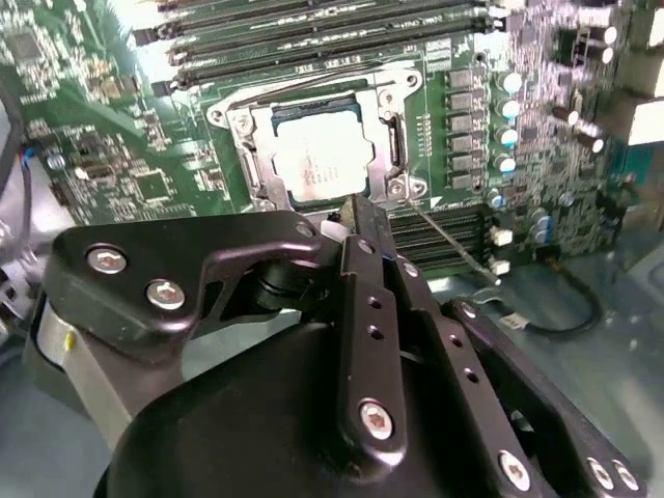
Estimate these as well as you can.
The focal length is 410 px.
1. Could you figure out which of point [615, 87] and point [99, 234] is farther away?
point [615, 87]
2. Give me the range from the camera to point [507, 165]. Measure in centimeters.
21
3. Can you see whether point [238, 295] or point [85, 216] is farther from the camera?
point [85, 216]
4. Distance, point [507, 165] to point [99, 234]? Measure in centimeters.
19
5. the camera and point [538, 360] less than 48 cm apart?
yes
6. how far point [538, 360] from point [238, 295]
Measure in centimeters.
16
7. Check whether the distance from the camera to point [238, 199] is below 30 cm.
yes
